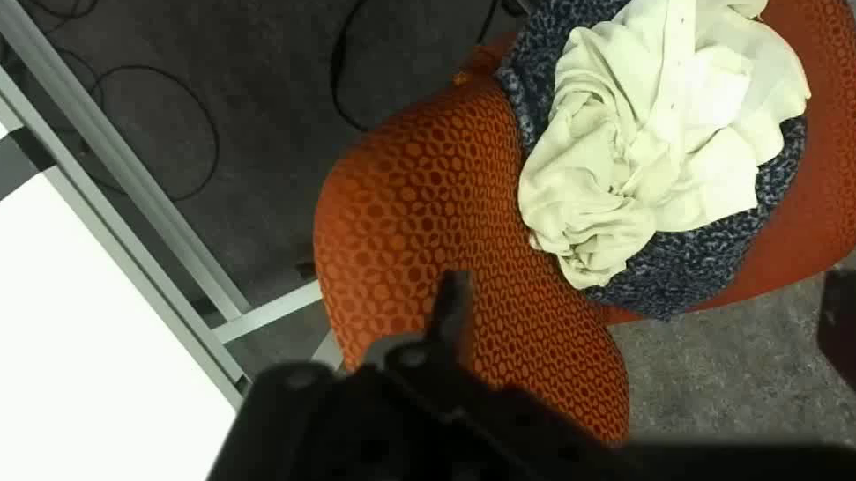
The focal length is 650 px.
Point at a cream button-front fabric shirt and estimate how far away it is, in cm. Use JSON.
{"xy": [681, 85], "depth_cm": 69.6}
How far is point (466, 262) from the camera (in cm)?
58.7
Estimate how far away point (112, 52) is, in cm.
150.5
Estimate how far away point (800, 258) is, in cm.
92.9
